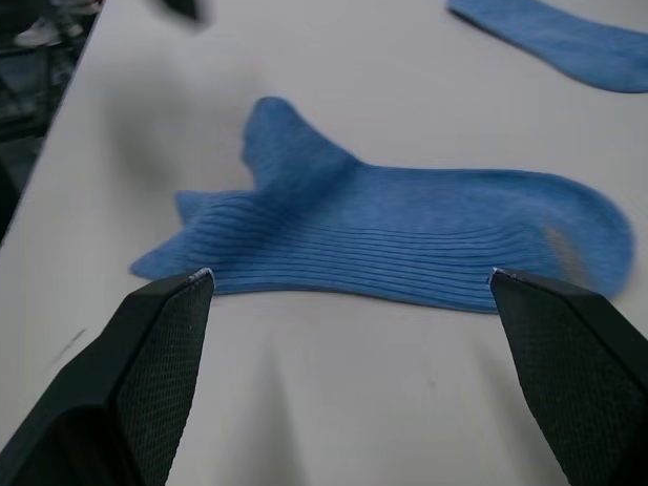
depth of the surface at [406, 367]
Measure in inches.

Approx. 5.5 inches

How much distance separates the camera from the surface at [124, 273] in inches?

Approx. 6.8 inches

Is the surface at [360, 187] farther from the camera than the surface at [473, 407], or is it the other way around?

The surface at [360, 187]

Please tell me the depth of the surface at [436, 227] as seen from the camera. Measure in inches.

Approx. 7.2 inches

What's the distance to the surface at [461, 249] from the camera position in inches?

Approx. 6.9 inches

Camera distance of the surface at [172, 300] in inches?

Approx. 3.0 inches

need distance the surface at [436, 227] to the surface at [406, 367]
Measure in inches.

Approx. 2.7 inches

